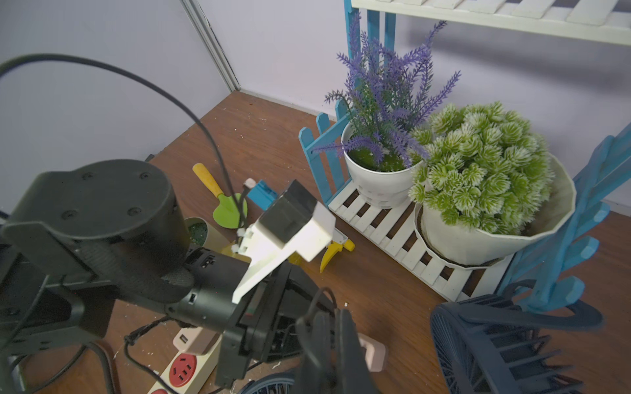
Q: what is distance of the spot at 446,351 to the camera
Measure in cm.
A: 25
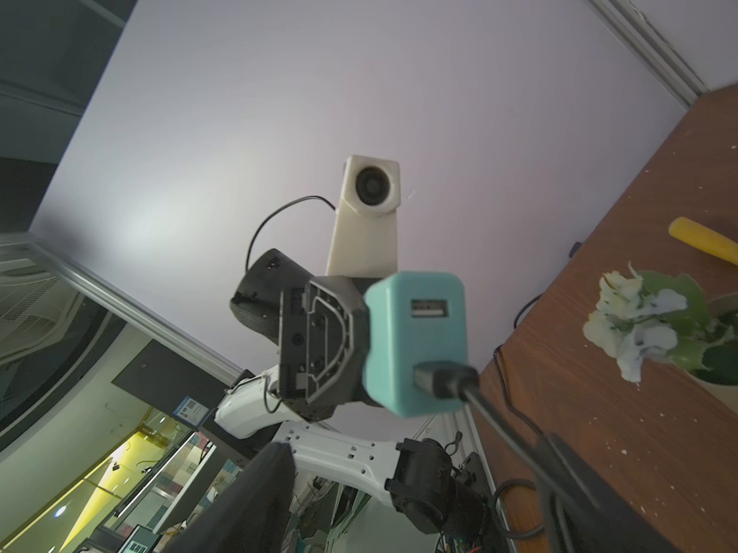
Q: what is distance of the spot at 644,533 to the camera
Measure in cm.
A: 6
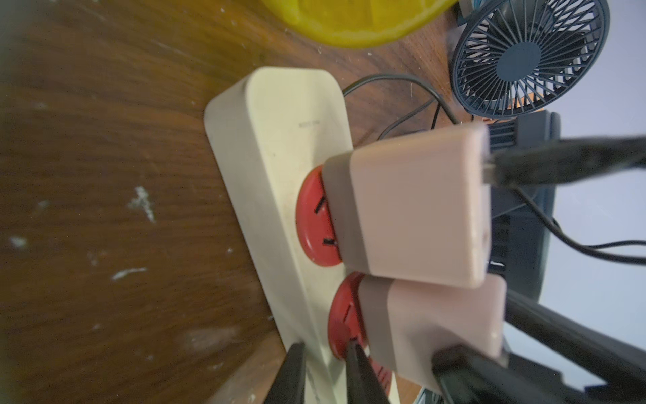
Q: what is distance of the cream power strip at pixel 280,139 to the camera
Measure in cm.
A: 7
